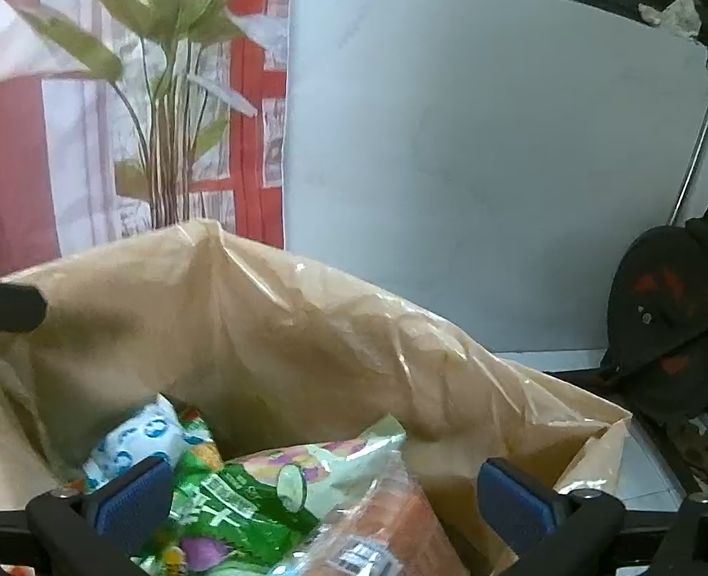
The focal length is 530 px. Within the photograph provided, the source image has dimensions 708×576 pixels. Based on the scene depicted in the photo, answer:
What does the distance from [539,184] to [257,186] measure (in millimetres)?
739

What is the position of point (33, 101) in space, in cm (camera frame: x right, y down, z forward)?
(-35.9, -22.2, 50.6)

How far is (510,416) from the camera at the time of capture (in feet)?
0.788

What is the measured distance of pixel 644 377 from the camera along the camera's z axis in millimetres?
1179

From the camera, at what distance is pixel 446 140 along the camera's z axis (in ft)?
3.799

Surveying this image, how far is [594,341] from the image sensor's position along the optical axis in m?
1.494

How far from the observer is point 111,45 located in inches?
21.78

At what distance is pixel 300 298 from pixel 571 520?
9.64 inches

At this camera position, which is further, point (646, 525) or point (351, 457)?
point (351, 457)

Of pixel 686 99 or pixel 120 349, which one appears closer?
pixel 120 349

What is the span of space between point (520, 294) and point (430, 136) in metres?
0.500

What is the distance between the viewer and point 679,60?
1.122m

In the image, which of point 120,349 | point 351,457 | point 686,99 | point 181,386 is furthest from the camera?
point 686,99

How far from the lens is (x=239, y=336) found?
0.354 metres

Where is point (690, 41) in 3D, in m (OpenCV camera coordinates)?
(0.894, -0.671, 1.101)

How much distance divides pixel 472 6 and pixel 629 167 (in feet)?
1.916

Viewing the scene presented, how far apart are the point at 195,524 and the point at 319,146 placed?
38.49 inches

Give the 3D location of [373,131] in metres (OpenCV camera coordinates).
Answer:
(0.044, -0.337, 1.122)

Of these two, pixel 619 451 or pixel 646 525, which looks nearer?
pixel 646 525

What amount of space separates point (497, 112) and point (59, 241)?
3.101 ft

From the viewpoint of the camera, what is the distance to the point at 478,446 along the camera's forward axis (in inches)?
10.06

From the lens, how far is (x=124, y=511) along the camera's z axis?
9.4 cm

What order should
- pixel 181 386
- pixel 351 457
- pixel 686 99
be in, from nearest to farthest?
pixel 351 457, pixel 181 386, pixel 686 99
